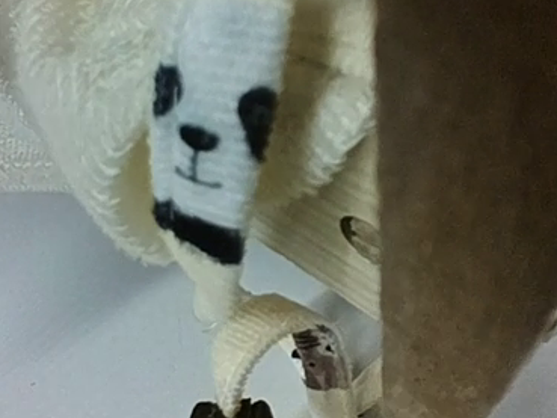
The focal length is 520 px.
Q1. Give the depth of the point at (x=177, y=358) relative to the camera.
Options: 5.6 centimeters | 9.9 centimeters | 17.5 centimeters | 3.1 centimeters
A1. 17.5 centimeters

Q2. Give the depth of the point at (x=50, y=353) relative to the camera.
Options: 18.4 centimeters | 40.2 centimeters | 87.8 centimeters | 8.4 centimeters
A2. 18.4 centimeters

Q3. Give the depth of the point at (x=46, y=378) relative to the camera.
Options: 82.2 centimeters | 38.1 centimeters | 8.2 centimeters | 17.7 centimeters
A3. 17.7 centimeters

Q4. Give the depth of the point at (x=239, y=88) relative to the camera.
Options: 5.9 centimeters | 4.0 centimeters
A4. 5.9 centimeters

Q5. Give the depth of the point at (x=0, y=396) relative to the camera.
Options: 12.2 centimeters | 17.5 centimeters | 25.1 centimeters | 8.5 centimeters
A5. 17.5 centimeters

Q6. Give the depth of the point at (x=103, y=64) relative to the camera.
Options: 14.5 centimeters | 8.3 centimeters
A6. 8.3 centimeters

